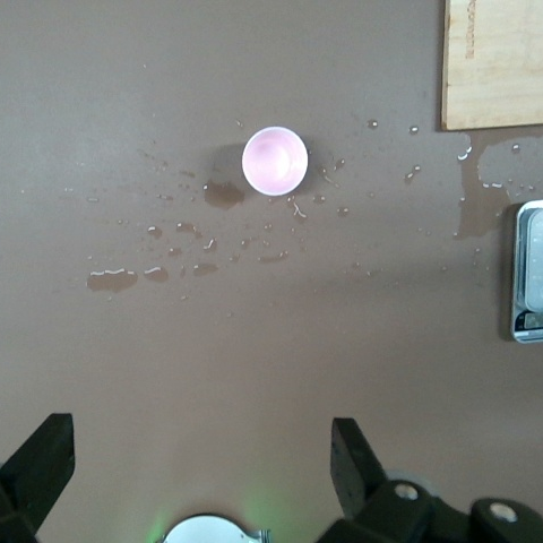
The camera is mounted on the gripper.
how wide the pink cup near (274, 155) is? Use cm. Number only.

8.6

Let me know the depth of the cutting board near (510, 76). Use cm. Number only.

55.5

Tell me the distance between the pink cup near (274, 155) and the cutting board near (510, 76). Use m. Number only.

0.316

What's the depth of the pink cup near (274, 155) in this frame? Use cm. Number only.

57.5

